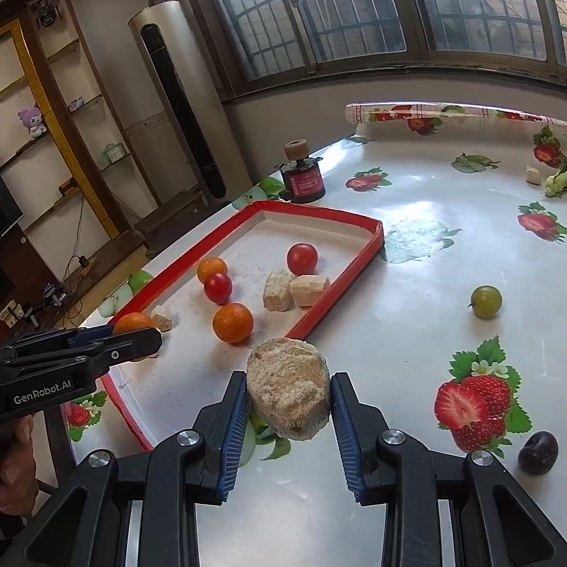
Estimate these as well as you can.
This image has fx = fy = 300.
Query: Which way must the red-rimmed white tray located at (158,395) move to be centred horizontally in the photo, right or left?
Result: Right.
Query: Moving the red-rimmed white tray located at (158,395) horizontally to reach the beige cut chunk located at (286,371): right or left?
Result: Right.
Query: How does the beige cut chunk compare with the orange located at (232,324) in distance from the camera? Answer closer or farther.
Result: Closer.
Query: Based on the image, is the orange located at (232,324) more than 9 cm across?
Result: No.
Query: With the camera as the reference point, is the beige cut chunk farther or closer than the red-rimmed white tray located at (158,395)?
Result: Closer.
